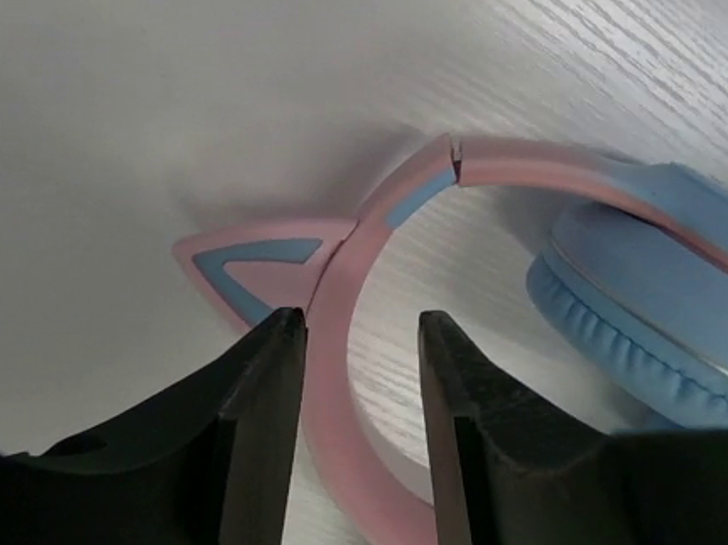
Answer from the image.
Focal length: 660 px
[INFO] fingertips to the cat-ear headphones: 8.3 centimeters
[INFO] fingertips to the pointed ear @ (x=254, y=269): 4.8 centimeters
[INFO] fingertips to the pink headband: 4.0 centimeters
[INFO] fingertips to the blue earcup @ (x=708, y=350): 8.1 centimeters
